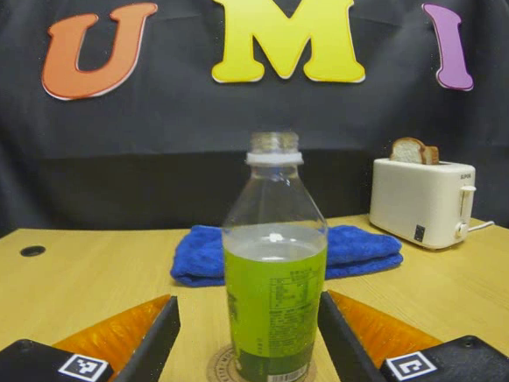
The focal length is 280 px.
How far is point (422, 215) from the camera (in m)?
0.404
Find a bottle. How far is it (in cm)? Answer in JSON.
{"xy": [272, 230], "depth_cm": 12.7}
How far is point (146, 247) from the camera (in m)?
0.453
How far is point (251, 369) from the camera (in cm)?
14.4
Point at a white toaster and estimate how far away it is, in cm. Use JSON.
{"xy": [420, 207], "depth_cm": 40.9}
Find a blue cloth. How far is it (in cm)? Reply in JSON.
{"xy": [363, 252], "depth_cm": 34.8}
